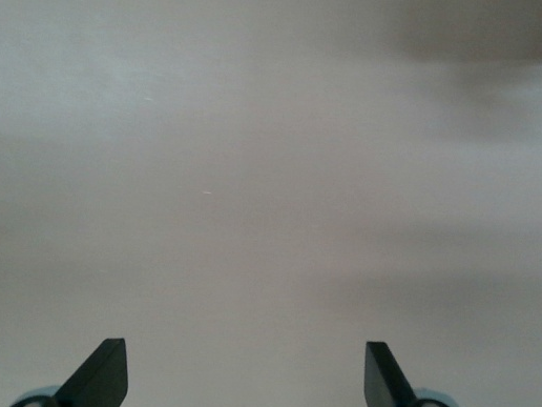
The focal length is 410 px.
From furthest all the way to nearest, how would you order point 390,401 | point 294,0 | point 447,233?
point 447,233
point 294,0
point 390,401

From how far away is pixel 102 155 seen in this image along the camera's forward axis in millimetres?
557

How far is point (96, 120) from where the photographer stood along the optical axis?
0.549 m

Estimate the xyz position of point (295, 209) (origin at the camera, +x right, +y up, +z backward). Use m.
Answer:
(0.034, -0.009, -0.563)

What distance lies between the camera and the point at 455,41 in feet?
1.703

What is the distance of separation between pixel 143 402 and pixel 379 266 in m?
0.414

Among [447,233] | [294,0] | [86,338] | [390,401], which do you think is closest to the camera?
[390,401]

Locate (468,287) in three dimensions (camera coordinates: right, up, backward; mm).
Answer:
(284, -121, -576)

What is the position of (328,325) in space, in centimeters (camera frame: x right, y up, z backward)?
(8.4, -17.8, -59.2)

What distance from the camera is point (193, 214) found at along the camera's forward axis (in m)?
0.568

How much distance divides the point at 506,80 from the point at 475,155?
0.103m

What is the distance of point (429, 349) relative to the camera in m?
0.595

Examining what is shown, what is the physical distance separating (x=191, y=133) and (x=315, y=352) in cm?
36.4

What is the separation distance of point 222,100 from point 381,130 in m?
0.217

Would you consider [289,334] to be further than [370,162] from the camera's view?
Yes

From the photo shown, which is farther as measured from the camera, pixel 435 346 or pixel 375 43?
pixel 435 346

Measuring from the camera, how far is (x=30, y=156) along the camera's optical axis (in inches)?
22.05

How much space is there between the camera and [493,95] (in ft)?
1.737

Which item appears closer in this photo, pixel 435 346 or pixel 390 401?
pixel 390 401

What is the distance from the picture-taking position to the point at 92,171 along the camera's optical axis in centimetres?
56.2

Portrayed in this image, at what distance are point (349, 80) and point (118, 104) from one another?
1.013ft

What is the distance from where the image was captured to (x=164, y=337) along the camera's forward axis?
0.602 metres

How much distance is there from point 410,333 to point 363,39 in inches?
16.44
